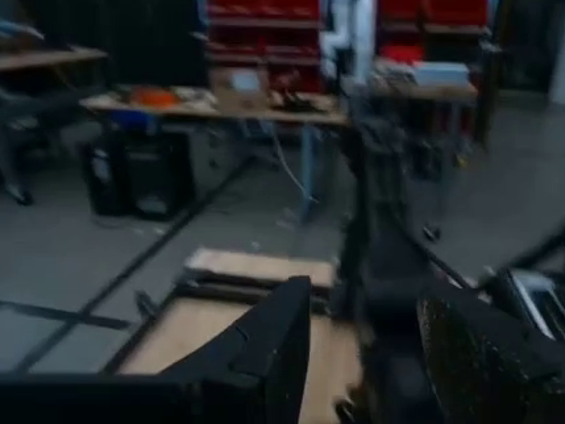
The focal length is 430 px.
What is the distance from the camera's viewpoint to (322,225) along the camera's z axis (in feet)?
9.980

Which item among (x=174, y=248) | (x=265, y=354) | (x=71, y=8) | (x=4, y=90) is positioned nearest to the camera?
(x=265, y=354)

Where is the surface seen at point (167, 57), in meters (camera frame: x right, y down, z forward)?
(-1.153, -1.582, 4.562)

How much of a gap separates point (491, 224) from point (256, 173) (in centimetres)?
211.5

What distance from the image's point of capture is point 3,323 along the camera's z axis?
2.190m

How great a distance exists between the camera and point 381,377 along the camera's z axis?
1.116 ft

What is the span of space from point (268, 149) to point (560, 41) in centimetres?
409.7

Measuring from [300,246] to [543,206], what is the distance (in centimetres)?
201.9

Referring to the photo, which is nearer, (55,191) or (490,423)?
(490,423)

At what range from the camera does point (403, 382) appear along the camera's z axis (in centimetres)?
32.4

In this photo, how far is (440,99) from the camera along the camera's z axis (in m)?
2.422

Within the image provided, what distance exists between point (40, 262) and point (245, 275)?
222.2 cm

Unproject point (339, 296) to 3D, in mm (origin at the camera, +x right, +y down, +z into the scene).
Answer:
(111, 165, 819)

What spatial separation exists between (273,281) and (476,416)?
84.2cm

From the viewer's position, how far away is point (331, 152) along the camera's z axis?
4.290m

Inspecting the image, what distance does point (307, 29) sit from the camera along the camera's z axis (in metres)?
4.337

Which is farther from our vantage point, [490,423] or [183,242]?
[183,242]

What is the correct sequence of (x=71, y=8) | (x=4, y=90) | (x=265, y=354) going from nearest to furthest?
(x=265, y=354) → (x=4, y=90) → (x=71, y=8)

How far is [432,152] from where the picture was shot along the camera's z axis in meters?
3.461

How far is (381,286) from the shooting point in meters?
0.363

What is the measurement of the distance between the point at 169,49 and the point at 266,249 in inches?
110.30

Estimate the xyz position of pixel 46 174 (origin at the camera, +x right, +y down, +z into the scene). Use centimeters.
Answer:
(-204.2, -32.5, 398.7)

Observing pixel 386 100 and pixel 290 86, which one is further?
pixel 290 86
